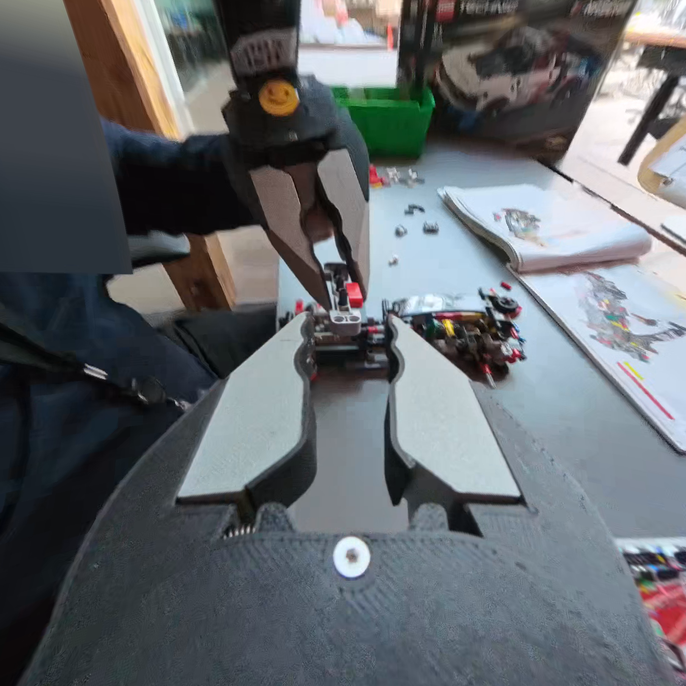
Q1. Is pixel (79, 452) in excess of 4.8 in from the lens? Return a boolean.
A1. True

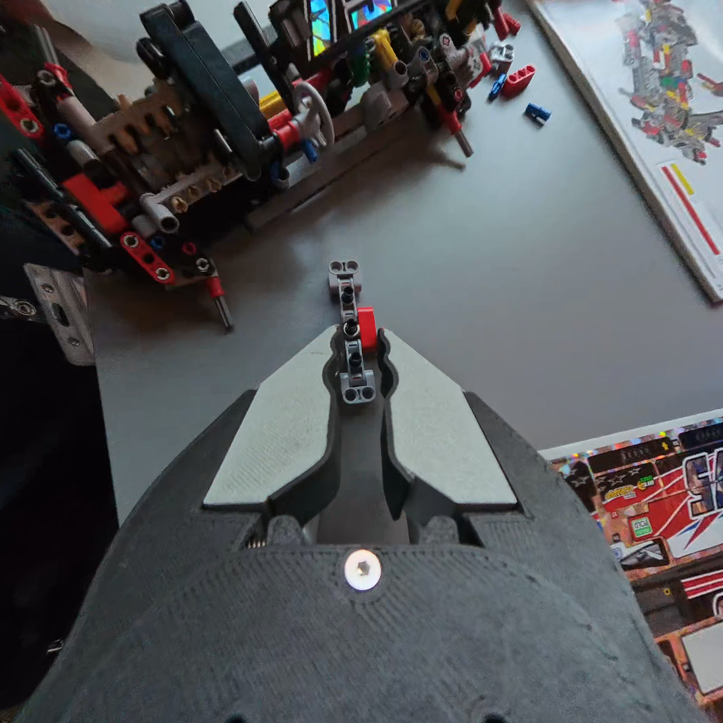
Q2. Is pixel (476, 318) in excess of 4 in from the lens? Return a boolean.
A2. True

